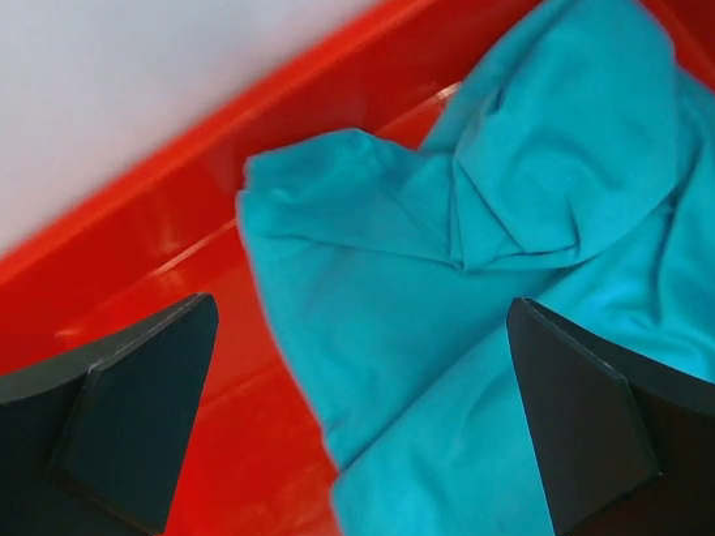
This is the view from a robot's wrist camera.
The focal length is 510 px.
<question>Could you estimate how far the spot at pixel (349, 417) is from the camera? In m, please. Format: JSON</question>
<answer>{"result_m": 0.265}</answer>
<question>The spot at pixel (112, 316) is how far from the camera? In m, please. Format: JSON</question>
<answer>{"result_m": 0.321}</answer>
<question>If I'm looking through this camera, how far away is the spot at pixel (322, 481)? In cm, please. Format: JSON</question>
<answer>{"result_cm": 27.9}</answer>
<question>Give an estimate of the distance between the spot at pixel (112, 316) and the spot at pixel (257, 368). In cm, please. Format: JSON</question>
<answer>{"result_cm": 10.3}</answer>
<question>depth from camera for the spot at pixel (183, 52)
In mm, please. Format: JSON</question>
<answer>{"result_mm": 195}</answer>
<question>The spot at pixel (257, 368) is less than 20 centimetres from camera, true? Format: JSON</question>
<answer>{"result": false}</answer>
